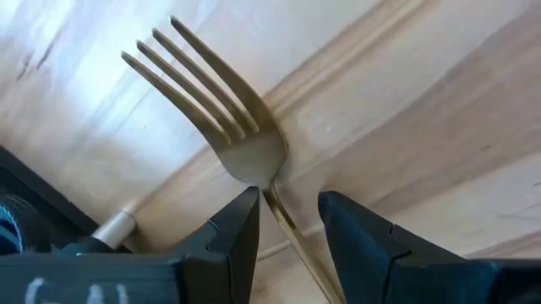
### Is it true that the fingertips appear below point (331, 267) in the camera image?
no

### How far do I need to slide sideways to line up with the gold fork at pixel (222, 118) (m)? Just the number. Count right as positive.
-0.030

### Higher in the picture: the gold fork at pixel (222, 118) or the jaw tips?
the gold fork at pixel (222, 118)

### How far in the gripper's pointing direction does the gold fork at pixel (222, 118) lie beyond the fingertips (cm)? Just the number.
1.1

